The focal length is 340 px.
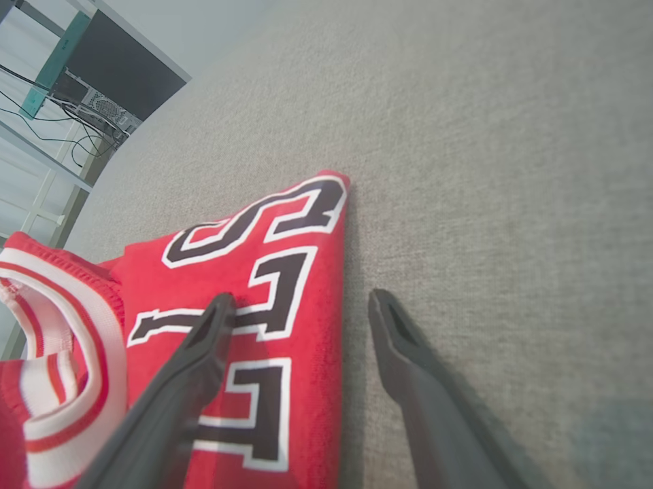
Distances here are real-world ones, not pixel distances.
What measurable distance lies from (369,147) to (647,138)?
0.080 meters

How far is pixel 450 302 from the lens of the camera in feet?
0.298

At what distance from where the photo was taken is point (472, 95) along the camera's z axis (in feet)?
0.374

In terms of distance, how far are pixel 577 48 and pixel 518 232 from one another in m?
0.058

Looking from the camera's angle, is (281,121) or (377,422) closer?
(377,422)

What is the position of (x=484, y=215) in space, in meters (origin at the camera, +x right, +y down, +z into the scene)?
(0.043, -0.008, 0.095)

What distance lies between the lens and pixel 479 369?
81mm

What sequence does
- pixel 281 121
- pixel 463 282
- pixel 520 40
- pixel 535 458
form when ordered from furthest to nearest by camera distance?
pixel 281 121, pixel 520 40, pixel 463 282, pixel 535 458

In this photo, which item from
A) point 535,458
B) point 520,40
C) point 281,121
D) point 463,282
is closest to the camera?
point 535,458

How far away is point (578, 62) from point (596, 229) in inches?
2.03

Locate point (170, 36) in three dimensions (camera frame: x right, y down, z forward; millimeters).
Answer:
(-276, -370, 562)

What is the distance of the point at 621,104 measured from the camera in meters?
0.085

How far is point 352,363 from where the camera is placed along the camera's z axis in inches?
3.83

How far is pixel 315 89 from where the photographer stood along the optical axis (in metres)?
0.180

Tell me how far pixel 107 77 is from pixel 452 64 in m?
1.174

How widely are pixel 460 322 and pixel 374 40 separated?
0.143m

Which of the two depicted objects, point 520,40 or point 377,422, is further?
point 520,40

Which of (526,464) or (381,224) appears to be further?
(381,224)

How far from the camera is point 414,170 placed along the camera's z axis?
0.380ft

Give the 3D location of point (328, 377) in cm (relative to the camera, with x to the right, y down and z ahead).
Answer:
(0.0, 3.4, 8.7)

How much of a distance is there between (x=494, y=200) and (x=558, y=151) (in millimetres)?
19

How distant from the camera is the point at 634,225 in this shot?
0.074m

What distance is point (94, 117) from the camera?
971mm
